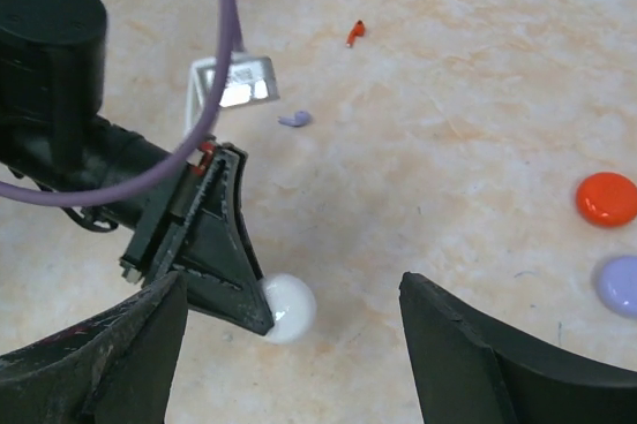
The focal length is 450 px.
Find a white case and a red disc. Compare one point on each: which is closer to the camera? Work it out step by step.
White case: pixel (286, 308), depth ≈ 29.8 cm
Red disc: pixel (608, 198), depth ≈ 37.2 cm
Comparison: 29.8 < 37.2
Closer to the camera: white case
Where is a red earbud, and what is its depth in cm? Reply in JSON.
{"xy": [356, 31], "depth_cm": 50.6}
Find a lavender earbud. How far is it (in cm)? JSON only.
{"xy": [295, 119], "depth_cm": 47.2}
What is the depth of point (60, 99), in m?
0.23
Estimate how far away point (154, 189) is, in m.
0.26
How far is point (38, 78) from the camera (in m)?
0.22
